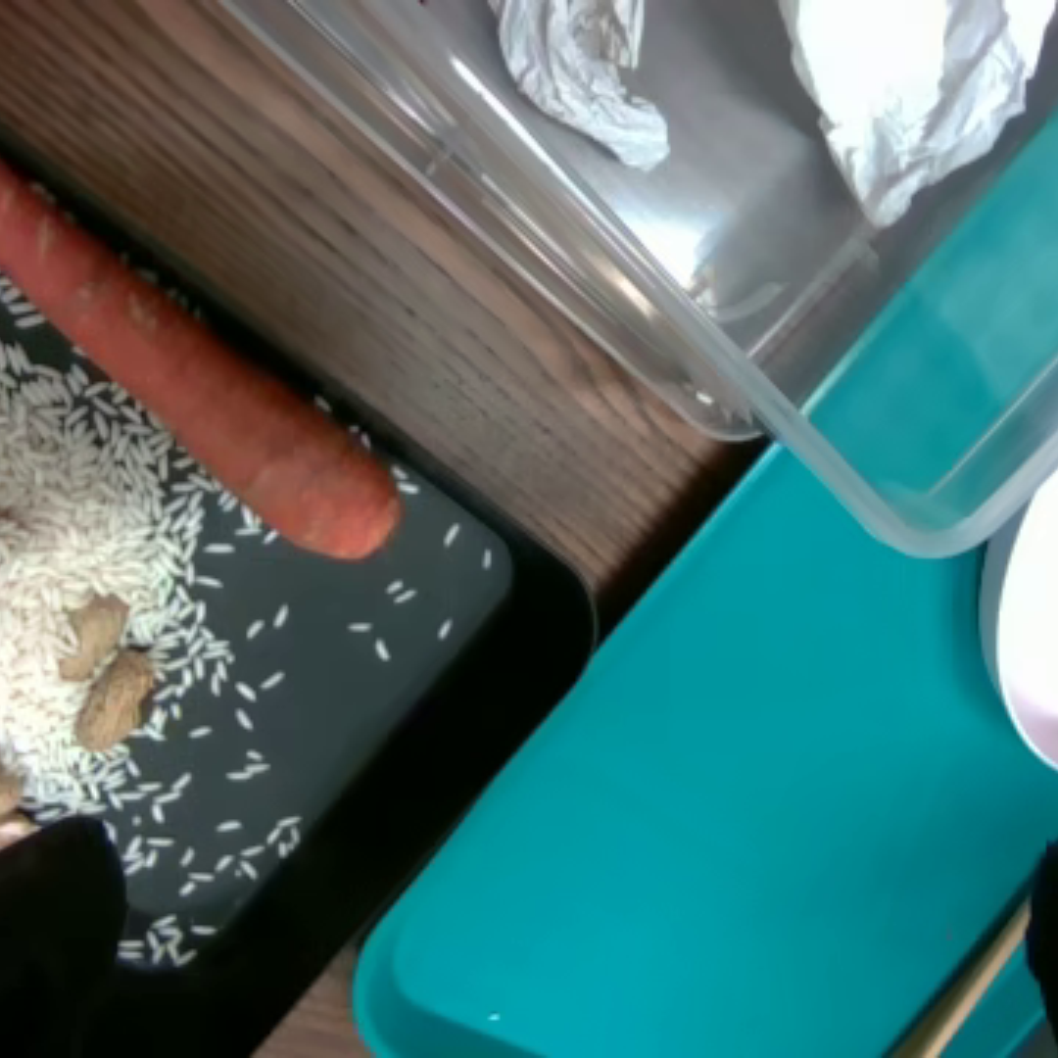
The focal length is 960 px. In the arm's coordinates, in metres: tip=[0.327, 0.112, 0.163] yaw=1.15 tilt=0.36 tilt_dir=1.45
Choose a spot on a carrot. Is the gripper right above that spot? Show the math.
Carrot: pixel (265, 442)
Going straight down, the gripper lands at: (368, 477)
Offset right in the image ≈ -0.022 m
Offset up in the image ≈ 0.009 m
Image right, in the arm's axes = (cos(yaw), sin(yaw)) = (cos(1.15), sin(1.15)) = (0.408, 0.913)
Image up, in the arm's axes = (-sin(yaw), cos(yaw)) = (-0.913, 0.408)
Move = offset right × image right + offset up × image up = -0.022 × (0.408, 0.913) + 0.009 × (-0.913, 0.408) = (-0.017, -0.016) m
Goal = tip + move = (0.327, 0.112) + (-0.017, -0.016) = (0.310, 0.096) m
Distance to move = √((-0.017)² + (-0.016)²) = 0.023 m
Lined up (within 0.02 m)? 0.023 ≥ 0.02, so no
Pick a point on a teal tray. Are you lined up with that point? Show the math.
Teal tray: pixel (724, 880)
Going straight down, the gripper lands at: (368, 477)
Offset right in the image ≈ 0.119 m
Offset up in the image ≈ -0.169 m
Image right, in the arm's axes = (cos(yaw), sin(yaw)) = (cos(1.15), sin(1.15)) = (0.408, 0.913)
Image up, in the arm's axes = (-sin(yaw), cos(yaw)) = (-0.913, 0.408)
Move = offset right × image right + offset up × image up = 0.119 × (0.408, 0.913) + (-0.169) × (-0.913, 0.408) = (0.203, 0.040) m
Goal = tip + move = (0.327, 0.112) + (0.203, 0.040) = (0.530, 0.152) m
Distance to move = √(0.203² + 0.040²) = 0.207 m
Lined up (within 0.02 m)? 0.207 ≥ 0.02, so no
